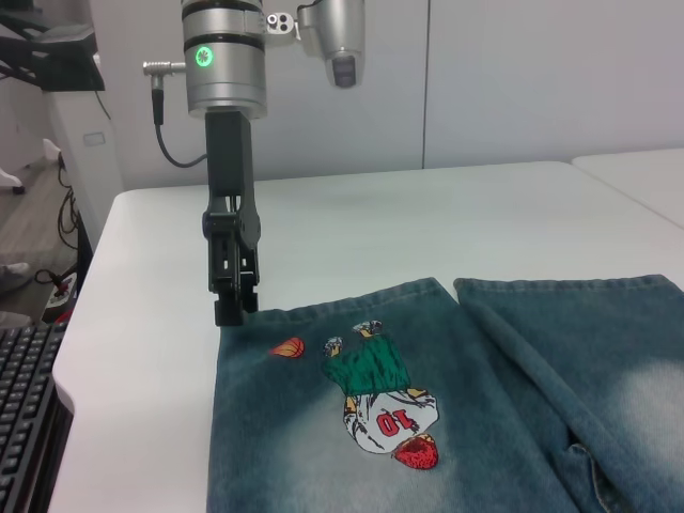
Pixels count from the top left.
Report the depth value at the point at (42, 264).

Maybe 2.151 m.

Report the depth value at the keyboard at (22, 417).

Maybe 0.652 m.

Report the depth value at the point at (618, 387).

Maybe 0.422 m.

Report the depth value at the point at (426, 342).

Maybe 0.473 m.

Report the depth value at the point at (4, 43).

Maybe 1.393 m.

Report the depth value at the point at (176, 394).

Maybe 0.427 m.

